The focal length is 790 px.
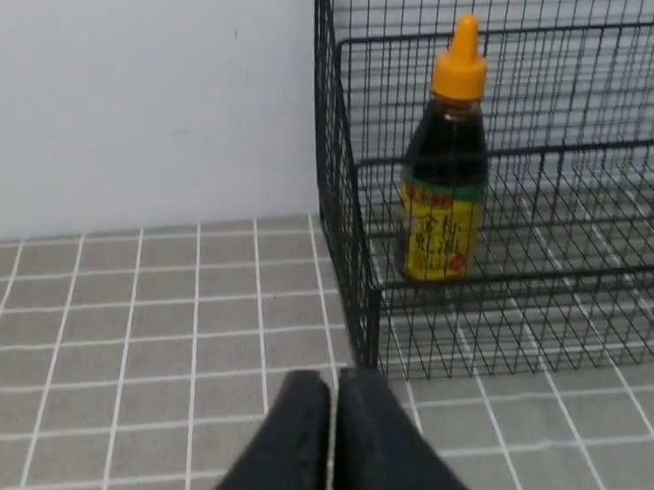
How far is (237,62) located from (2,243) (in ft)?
0.82

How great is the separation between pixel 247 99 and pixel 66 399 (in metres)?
0.26

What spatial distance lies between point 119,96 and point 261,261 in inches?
6.67

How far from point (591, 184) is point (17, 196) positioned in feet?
1.63

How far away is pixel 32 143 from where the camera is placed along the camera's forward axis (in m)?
0.61

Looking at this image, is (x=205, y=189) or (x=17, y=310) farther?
(x=205, y=189)

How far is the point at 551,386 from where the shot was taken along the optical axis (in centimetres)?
53.2

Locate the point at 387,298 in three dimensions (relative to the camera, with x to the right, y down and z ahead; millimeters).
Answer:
(45, 40, 592)

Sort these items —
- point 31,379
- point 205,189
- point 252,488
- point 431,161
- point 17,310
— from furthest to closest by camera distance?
1. point 205,189
2. point 17,310
3. point 31,379
4. point 431,161
5. point 252,488

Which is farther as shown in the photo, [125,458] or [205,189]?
[205,189]

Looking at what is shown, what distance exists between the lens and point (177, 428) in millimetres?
500

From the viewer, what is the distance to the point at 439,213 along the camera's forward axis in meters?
0.50

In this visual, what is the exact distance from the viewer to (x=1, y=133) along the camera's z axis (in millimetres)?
603

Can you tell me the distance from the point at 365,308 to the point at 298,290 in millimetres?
124

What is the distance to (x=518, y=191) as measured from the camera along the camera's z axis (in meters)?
0.70

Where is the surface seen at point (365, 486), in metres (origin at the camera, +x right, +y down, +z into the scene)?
(0.004, 0.026, 0.085)

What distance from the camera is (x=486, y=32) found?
0.59m

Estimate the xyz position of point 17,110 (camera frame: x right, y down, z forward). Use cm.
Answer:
(-23.4, -10.2, 59.4)

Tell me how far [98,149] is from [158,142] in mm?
47

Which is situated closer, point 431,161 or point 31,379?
point 431,161

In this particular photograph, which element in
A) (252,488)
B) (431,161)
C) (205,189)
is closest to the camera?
(252,488)

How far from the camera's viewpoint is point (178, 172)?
647 mm

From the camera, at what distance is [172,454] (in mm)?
484
